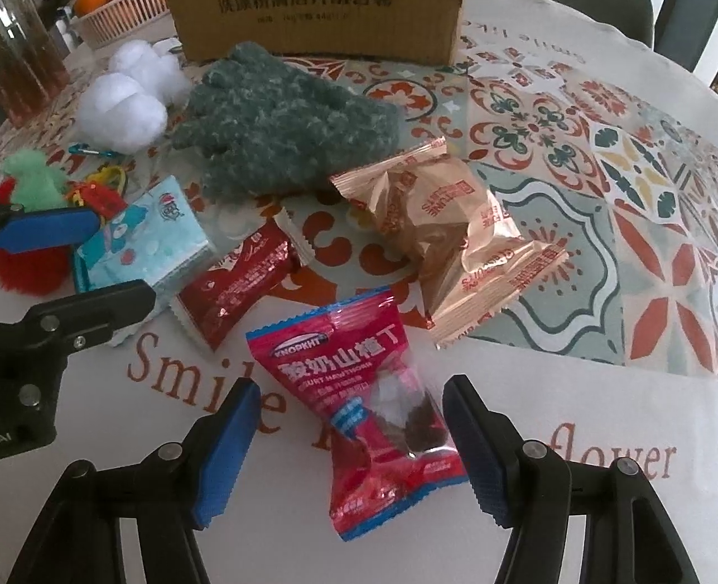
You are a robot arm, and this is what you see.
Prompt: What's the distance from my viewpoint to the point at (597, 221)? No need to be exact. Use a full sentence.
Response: Measured from the camera, the point at (597, 221) is 16 cm away.

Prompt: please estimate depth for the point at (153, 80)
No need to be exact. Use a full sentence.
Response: The picture puts the point at (153, 80) at a depth of 17 cm.

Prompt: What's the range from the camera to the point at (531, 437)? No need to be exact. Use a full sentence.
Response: The distance between the lens and the point at (531, 437) is 12 cm.

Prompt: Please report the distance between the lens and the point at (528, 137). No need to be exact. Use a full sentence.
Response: In camera coordinates, the point at (528, 137) has a depth of 18 cm.

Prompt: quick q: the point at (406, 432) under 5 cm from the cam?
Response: no

